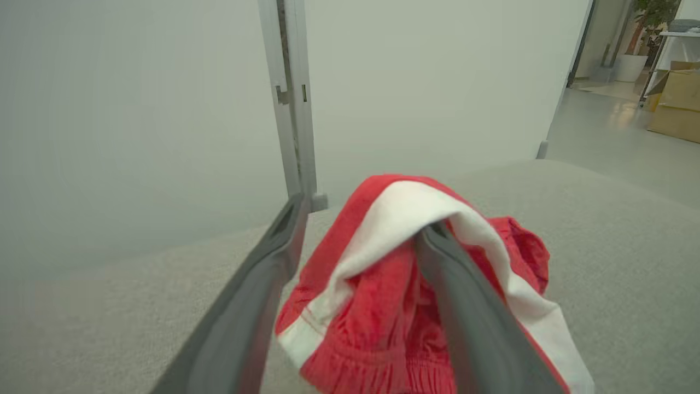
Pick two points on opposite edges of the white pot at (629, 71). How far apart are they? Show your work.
True size ≈ 36.4 cm
Opposite edges: (629, 82), (630, 54)
Size in pixels = √((630 − 629)² + (82 − 54)²) = 28 px
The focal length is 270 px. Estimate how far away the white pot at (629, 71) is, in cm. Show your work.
Depth = focal length × true size ÷ size in pixels = 270 × 36.4 ÷ 28 = 351.0 cm
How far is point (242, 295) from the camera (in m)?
0.067
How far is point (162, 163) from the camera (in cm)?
49.3
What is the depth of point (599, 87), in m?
3.615
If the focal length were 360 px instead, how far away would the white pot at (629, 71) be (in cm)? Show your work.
Depth = focal length × true size ÷ size in pixels = 360 × 36.4 ÷ 28 = 468.0 cm
